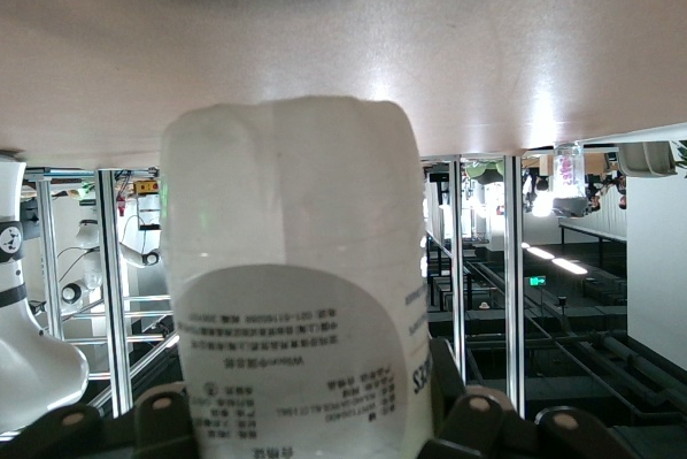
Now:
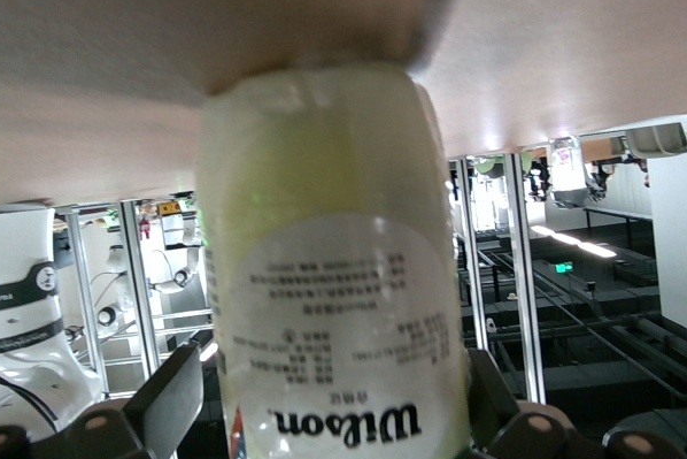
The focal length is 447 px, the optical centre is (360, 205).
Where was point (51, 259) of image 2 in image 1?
[17, 219]
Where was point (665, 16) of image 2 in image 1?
out of view
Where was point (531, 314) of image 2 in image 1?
[518, 322]
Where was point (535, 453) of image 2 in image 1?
on the gripper
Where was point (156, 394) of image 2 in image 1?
on the gripper
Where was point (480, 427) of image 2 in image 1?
on the gripper
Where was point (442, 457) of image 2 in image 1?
out of view
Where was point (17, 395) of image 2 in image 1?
out of view
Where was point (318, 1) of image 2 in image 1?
out of view
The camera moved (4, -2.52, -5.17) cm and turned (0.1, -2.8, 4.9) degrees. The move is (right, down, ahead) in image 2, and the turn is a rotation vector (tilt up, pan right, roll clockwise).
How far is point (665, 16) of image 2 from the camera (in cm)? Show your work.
In image 1: out of view, so can't triangulate
Depth by eye ≈ 10.2 cm
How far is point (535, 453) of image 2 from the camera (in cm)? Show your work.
In image 1: it moves with the camera, so can't triangulate
Depth by eye ≈ 9.4 cm
